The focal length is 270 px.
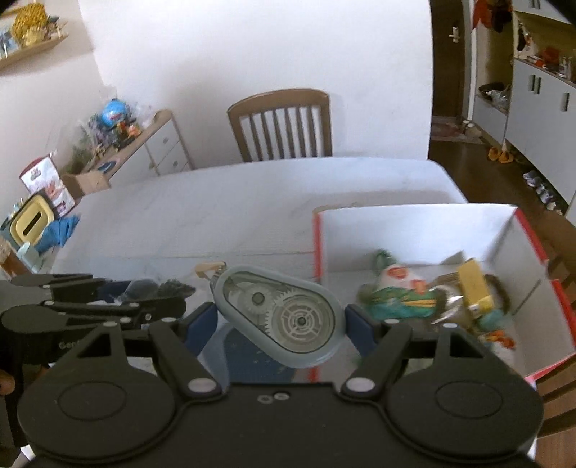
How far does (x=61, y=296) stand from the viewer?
0.152m

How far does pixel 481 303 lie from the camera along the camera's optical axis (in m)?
0.240

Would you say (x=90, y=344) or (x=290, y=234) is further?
(x=290, y=234)

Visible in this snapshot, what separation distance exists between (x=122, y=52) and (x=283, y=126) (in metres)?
0.932

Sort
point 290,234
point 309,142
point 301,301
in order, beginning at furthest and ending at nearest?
1. point 309,142
2. point 290,234
3. point 301,301

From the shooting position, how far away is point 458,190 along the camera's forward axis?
445 millimetres

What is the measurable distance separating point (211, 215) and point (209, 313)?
42.1 cm

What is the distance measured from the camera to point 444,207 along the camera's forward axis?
0.900 ft

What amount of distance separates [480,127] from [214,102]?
257.5cm

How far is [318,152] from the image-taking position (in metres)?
1.214

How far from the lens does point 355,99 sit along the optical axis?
1062 millimetres

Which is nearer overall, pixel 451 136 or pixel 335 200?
pixel 335 200

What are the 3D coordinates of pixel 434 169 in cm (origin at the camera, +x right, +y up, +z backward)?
(33.0, 16.8, -50.1)

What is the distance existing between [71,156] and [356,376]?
1.229 metres

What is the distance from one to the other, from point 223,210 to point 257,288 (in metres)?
0.405

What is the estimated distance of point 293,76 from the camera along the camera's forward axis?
3.313 feet

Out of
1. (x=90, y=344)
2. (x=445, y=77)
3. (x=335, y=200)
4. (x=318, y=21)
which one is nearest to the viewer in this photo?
(x=90, y=344)

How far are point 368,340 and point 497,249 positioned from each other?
1.141ft

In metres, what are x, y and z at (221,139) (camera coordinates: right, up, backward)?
(-0.311, 0.546, -1.264)

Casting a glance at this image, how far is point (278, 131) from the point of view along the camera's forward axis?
116.1 centimetres

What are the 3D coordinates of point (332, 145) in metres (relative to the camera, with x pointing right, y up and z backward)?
(0.245, 0.504, -1.250)

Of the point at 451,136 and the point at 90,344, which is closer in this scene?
the point at 90,344

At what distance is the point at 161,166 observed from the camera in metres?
1.097
